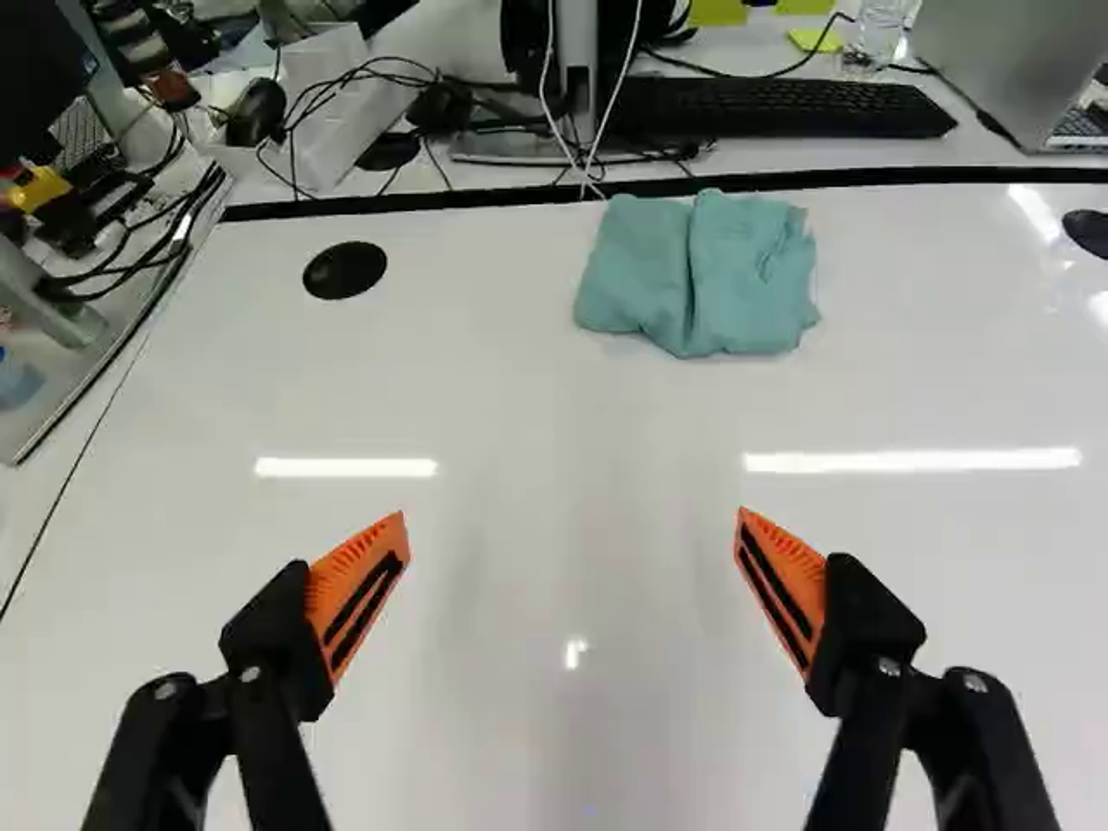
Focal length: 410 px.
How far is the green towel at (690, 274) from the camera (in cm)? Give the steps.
Real size ~ 22.3 cm
Opposite edges: (582, 279), (812, 269)
Apparent size = sqrt((812 - 582)**2 + (279 - 269)**2) = 230 px
Depth = focal length * real size / apparent size = 410 * 22.3 / 230 = 39.8 cm
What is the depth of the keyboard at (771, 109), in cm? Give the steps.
Real size ~ 41.0 cm
Opposite edges: (615, 109), (940, 109)
Apparent size = 940 - 615 = 325 px
Depth = focal length * real size / apparent size = 410 * 41.0 / 325 = 51.7 cm
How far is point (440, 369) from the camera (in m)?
0.373
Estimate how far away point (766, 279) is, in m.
0.389
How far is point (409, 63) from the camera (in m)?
0.548
